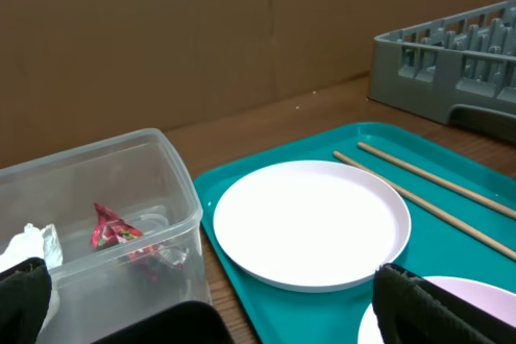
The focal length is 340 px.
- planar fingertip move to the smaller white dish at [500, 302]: 6.8 inches to the right, then 3.7 inches down
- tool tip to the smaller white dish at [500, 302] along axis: 2.8 inches
